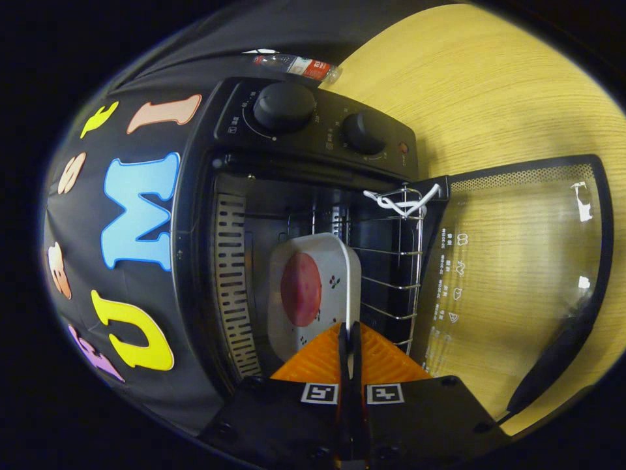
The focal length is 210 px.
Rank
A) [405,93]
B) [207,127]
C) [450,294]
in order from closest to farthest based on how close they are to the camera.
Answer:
[207,127], [450,294], [405,93]

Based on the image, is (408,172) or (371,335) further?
(408,172)

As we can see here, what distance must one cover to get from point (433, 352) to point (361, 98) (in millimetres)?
419

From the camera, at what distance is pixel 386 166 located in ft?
0.460

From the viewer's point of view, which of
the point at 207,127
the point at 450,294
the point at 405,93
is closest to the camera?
the point at 207,127

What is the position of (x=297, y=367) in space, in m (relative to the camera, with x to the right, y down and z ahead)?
(-0.012, 0.075, 0.085)

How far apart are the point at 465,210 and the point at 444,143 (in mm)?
78

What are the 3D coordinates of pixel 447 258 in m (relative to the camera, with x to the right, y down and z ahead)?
(0.106, 0.022, 0.141)

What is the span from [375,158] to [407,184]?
0.036 m

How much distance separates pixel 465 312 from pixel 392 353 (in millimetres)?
77

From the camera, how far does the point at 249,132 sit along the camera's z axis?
10.4 centimetres

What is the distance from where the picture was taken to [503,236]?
98mm

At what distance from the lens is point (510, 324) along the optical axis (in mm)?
79

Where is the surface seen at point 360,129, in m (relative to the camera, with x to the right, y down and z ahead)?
(0.027, -0.077, 0.116)

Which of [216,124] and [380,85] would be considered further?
[380,85]

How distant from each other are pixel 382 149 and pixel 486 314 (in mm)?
159

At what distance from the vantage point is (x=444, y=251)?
14.5cm

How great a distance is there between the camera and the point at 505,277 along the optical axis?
0.302 feet

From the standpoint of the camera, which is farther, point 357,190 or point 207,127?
point 357,190

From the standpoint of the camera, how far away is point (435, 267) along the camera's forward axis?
0.152 metres

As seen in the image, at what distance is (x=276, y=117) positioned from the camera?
99 millimetres

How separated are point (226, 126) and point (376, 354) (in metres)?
0.169

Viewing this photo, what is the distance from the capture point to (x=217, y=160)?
10.7 centimetres
